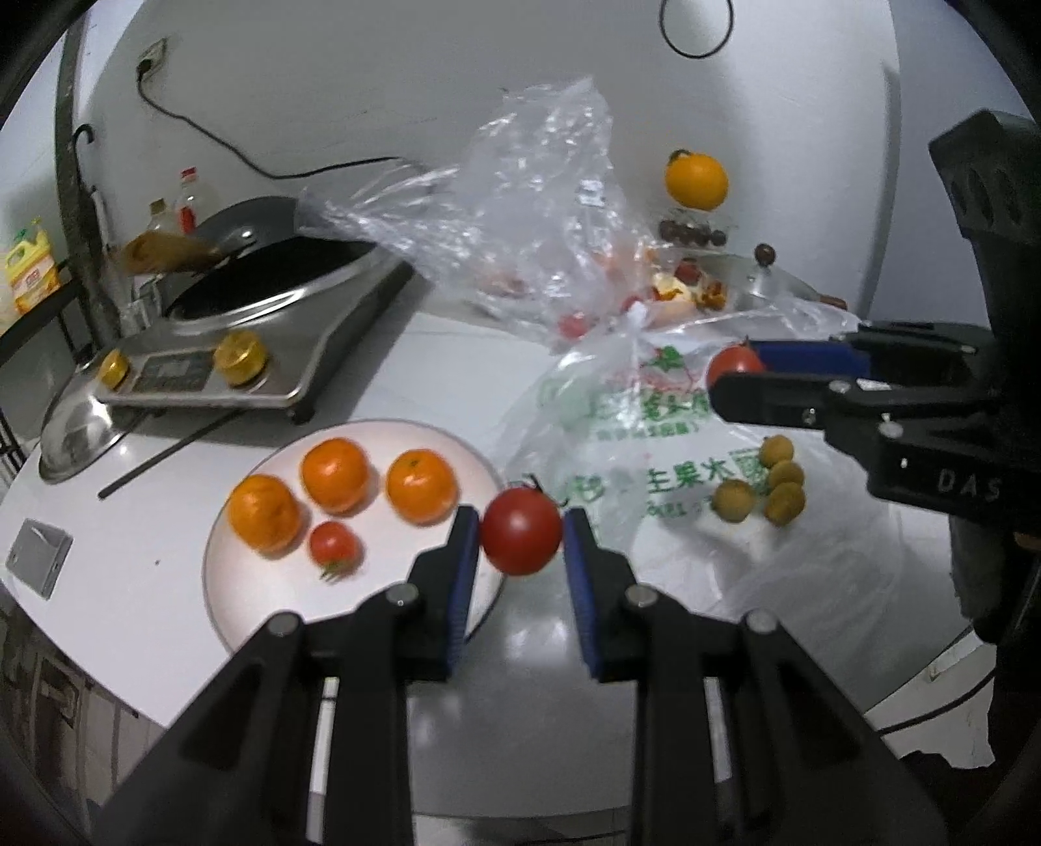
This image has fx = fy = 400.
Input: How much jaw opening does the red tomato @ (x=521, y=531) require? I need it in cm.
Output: About 2.7 centimeters
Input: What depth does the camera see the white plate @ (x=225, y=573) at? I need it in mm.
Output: About 165 millimeters
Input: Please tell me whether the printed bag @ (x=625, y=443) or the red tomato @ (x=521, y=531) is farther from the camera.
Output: The printed bag
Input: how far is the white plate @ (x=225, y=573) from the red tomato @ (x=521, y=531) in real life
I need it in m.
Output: About 0.179 meters
